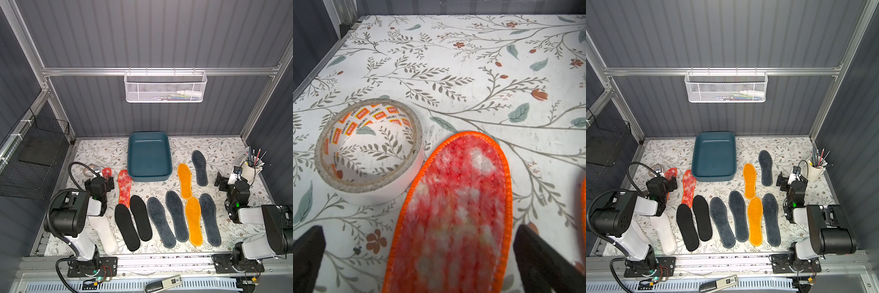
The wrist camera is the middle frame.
Suppose you drive the end effector forward by 20 centimetres. Would you still come up short of the tape roll at 369,147? Yes or no? -> No
How far is the mottled insole at 456,207 from the end effector fingertips? Use cm. No need to be exact. Say it as you would aloud. -> Five centimetres
Please check if the fingers are aligned to the tape roll at 369,147 within 3 centimetres. Yes or no? -> No
